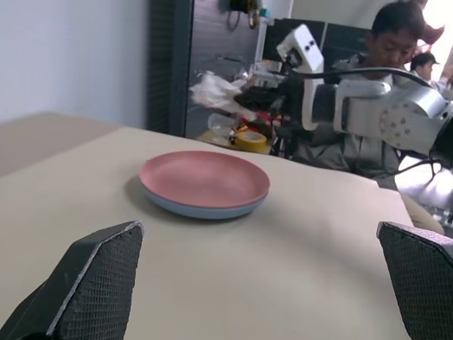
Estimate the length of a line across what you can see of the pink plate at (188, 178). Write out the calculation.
Actual size: about 19.2 cm
Edges: (139, 175), (269, 184)
Size in the image = sqrt((269 - 139)^2 + (184 - 175)^2) = 130 px
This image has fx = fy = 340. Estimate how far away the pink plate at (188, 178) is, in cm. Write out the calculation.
Distance from the camera = focal length * actual size / size in the image = 340 * 19.2 / 130 = 50.2 cm
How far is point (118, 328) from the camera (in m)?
0.080
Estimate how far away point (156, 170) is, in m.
0.536
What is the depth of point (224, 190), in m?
0.525
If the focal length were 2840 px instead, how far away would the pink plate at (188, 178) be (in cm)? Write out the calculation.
Distance from the camera = focal length * actual size / size in the image = 2840 * 19.2 / 130 = 419.4 cm
